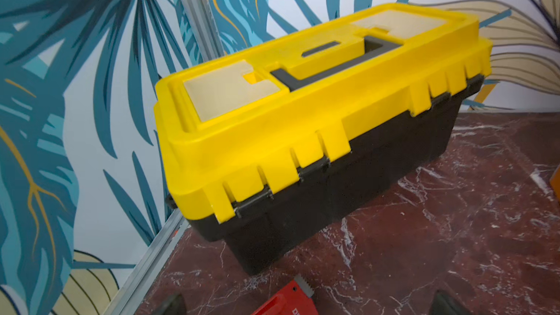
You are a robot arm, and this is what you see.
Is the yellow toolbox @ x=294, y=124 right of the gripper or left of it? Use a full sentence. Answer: The lateral correction needed for the yellow toolbox @ x=294, y=124 is to the left.
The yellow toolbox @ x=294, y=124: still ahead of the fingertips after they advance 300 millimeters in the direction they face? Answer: no
